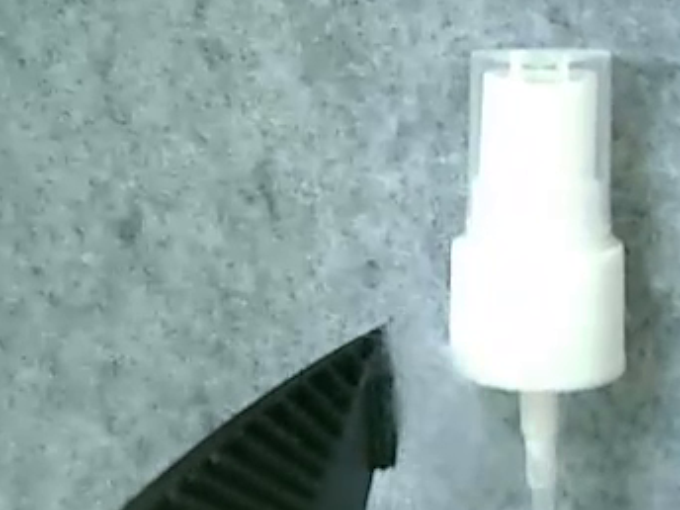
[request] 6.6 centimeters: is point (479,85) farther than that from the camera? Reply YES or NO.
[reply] YES
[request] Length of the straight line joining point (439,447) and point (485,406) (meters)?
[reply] 0.011 meters
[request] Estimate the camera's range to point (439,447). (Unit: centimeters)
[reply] 14.0 centimeters
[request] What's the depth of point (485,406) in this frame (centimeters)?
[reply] 13.5 centimeters
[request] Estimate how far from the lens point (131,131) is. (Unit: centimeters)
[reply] 15.0 centimeters
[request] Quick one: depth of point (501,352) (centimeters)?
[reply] 11.1 centimeters
